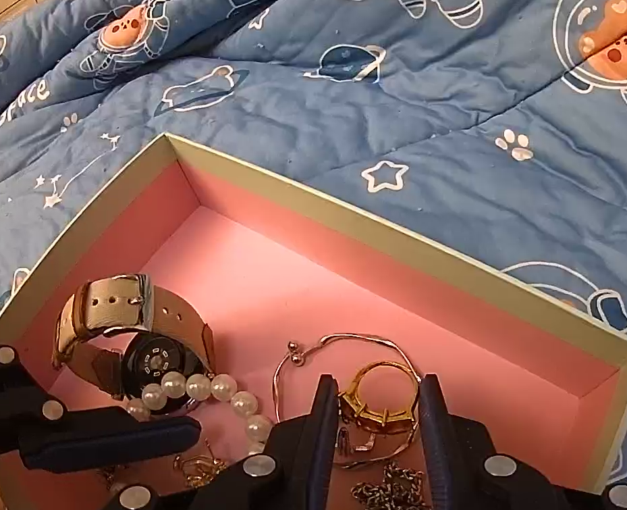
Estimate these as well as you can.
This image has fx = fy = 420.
The depth of the spot at pixel column 442, row 350 is 14.1cm.
Depth-wise, of the spot at pixel column 414, row 185 and the spot at pixel column 480, row 307, the nearer is the spot at pixel column 480, row 307.
In the real scene, the spot at pixel column 233, row 184 and the spot at pixel column 414, row 185 are separated by 8.1cm, point to point.
